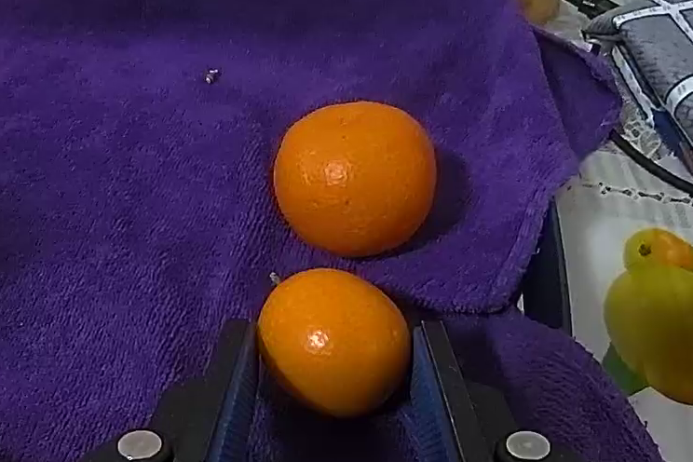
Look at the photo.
How far into the scene is the round orange kumquat at (334, 342), counting from the camera?
A: 108mm
B: 163mm
=> A
Measure the width of the round orange kumquat at (334, 342) from the image.
A: 34mm
B: 111mm
C: 74mm
D: 50mm
=> A
How far does the larger orange mandarin at (356, 179) lie from the point of view of this shot?
A: 214mm
B: 136mm
=> B
